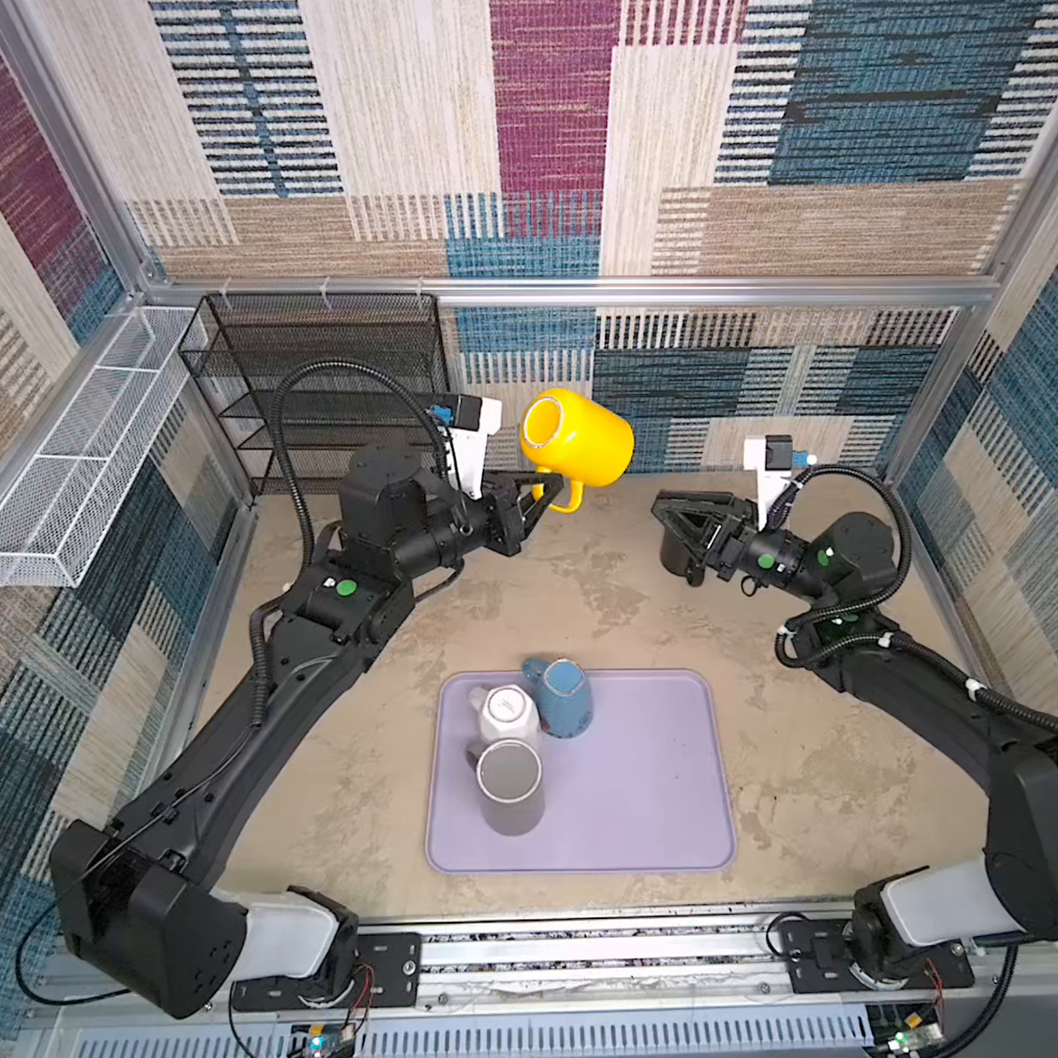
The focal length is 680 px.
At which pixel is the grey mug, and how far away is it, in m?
(508, 771), 0.780 m
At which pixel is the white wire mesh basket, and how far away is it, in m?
(48, 529), 0.716 m
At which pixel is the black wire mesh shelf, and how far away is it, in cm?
(290, 383), 53.9 cm
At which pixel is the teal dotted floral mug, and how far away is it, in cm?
(561, 689), 85.3 cm
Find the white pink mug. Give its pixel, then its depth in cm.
(508, 710), 83.2 cm
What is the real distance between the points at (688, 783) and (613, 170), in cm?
79.2
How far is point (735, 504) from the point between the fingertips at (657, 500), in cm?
8.1
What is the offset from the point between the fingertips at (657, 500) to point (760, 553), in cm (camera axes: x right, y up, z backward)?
9.7, -5.6, 3.9
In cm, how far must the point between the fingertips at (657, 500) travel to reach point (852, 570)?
20.6
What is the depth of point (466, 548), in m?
0.61
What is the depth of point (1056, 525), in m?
0.88
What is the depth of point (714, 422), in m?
1.19
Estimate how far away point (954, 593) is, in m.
1.11
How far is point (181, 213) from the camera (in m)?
0.88
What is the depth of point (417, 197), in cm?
87.2
